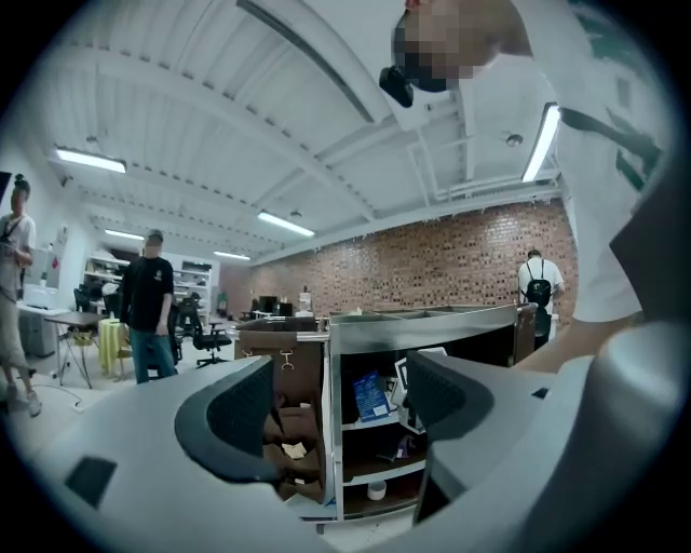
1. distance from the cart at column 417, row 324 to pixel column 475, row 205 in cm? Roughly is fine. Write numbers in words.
Two hundred eighty-seven centimetres
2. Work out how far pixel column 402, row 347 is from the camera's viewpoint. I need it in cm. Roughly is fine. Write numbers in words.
Forty centimetres
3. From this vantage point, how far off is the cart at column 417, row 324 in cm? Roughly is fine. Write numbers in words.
Forty-two centimetres
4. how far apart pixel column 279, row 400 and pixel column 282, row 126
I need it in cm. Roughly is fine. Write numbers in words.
Two hundred twenty-four centimetres
